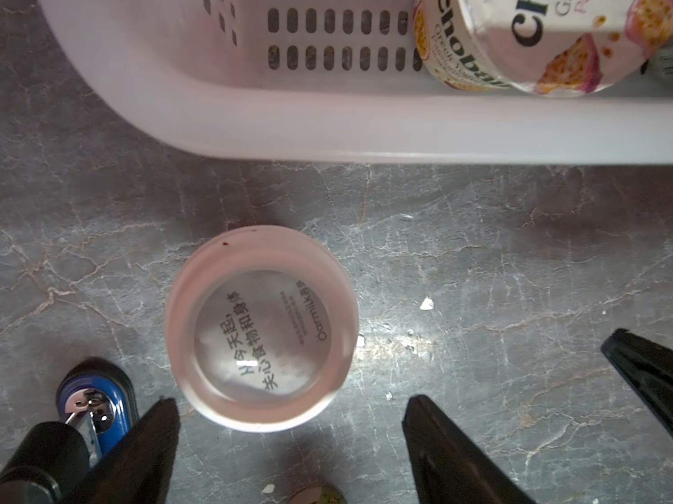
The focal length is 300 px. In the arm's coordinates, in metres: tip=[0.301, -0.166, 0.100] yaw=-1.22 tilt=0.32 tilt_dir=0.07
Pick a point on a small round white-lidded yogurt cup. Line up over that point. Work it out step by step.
Small round white-lidded yogurt cup: at (261, 329)
Spot straight below the gripper: (288, 378)
Error right in the image ≈ -0.010 m
Error up in the image ≈ 0.015 m
Image right, in the arm's axes = (cos(yaw), sin(yaw)) = (cos(-1.22), sin(-1.22)) = (0.344, -0.939)
Image up, in the arm's axes = (-sin(yaw), cos(yaw)) = (0.939, 0.344)
Move = error right · image right + error up · image up = -0.010 · (0.344, -0.939) + 0.015 · (0.939, 0.344) = (0.011, 0.015) m
Goal = tip + move = (0.301, -0.166) + (0.011, 0.015) = (0.312, -0.151) m
Length of the move = √(0.011² + 0.015²) = 0.019 m
Already lined up (within 0.02 m)? 0.019 < 0.02, so yes
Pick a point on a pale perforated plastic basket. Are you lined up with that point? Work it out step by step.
Pale perforated plastic basket: at (330, 133)
Spot straight below the gripper: (288, 378)
Error right in the image ≈ 0.007 m
Error up in the image ≈ 0.076 m
Image right, in the arm's axes = (cos(yaw), sin(yaw)) = (cos(-1.22), sin(-1.22)) = (0.344, -0.939)
Image up, in the arm's axes = (-sin(yaw), cos(yaw)) = (0.939, 0.344)
Move = error right · image right + error up · image up = 0.007 · (0.344, -0.939) + 0.076 · (0.939, 0.344) = (0.074, 0.020) m
Goal = tip + move = (0.301, -0.166) + (0.074, 0.020) = (0.375, -0.146) m
Length of the move = √(0.074² + 0.020²) = 0.077 m
Lined up (within 0.02 m)? 0.077 ≥ 0.02, so no
